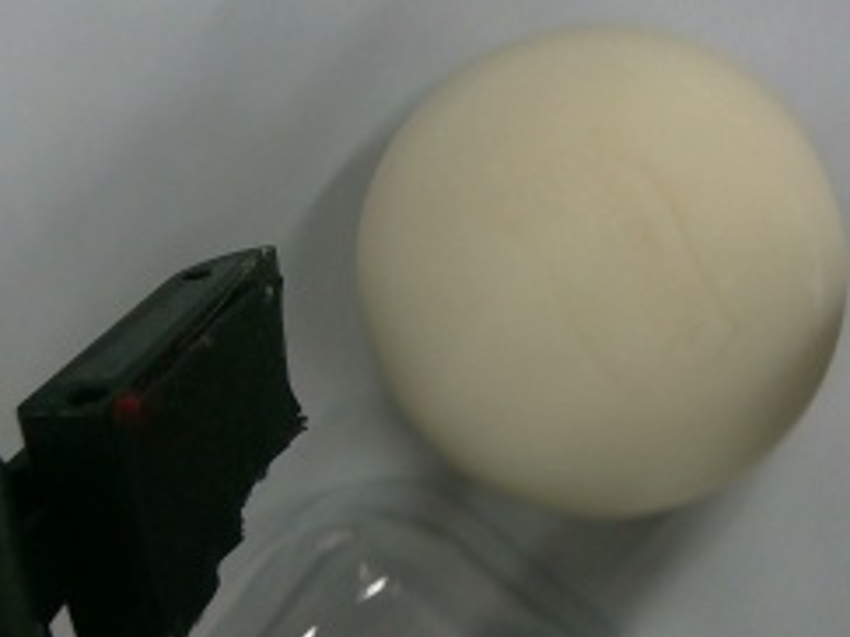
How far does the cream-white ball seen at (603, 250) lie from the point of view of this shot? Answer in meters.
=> 0.095 m.
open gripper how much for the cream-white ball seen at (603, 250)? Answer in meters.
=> 0.062 m.
